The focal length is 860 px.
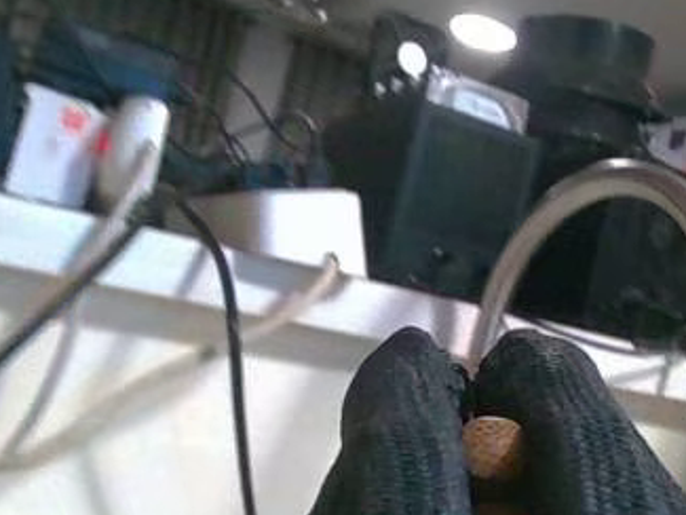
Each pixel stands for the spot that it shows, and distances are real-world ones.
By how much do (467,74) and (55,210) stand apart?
0.372m

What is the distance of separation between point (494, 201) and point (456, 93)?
9.2cm

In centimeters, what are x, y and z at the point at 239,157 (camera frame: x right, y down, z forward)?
(-6.3, -6.1, 54.8)

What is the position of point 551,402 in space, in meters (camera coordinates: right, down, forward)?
(0.020, 0.014, 0.078)

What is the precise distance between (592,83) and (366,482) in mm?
763

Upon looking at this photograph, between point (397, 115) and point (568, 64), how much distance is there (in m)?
0.190

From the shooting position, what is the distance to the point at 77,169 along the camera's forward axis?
52.4 centimetres

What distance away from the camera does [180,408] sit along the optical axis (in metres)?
0.532

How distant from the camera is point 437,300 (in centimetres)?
56.5

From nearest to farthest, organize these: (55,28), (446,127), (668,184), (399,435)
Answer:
1. (399,435)
2. (668,184)
3. (55,28)
4. (446,127)

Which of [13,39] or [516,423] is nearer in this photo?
[516,423]

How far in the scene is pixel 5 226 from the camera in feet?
1.494

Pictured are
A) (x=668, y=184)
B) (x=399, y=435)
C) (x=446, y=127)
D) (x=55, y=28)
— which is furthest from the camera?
(x=446, y=127)

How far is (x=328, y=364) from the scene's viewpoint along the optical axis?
0.568m

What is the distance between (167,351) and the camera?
526 millimetres

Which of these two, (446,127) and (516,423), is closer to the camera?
(516,423)

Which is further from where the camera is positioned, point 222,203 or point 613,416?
point 222,203

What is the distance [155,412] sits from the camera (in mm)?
526

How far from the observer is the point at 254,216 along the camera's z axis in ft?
1.637

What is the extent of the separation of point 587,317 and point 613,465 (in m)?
0.642

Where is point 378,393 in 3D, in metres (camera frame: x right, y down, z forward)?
(0.004, 0.014, 0.083)

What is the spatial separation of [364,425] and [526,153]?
66.2 cm

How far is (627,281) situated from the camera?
2.323ft
